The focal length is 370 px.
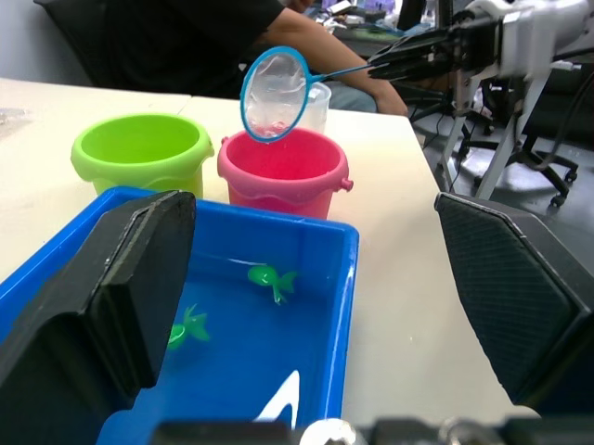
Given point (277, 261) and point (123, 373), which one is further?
point (277, 261)

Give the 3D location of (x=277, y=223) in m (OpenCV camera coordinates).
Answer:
(-0.014, 0.001, 0.254)

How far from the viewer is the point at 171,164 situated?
11.34 inches

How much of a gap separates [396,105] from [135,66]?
1.963 ft

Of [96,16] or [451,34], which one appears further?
[96,16]

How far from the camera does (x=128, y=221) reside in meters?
0.068

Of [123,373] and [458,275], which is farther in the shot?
[458,275]

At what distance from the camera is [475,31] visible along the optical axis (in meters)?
0.270

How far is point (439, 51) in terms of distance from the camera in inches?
11.21

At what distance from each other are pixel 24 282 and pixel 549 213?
1.870 m

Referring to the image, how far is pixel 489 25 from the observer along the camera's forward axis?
0.266m

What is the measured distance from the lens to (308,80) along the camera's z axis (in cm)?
29.4

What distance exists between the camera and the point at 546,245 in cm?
6.5

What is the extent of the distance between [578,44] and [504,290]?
0.910 ft

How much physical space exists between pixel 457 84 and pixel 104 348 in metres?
0.324

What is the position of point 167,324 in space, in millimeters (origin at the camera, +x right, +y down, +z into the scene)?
(-27, 21, 76)

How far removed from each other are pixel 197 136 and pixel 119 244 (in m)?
0.283

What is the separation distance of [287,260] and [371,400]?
10.6 cm

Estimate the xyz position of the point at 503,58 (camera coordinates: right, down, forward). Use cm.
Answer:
(15.3, -12.1, 26.8)

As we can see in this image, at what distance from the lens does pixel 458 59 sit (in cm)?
28.2

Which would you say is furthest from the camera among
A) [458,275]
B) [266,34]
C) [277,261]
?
[266,34]

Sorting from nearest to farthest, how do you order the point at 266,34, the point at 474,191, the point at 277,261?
the point at 277,261 → the point at 266,34 → the point at 474,191

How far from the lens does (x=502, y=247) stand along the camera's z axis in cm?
7.0
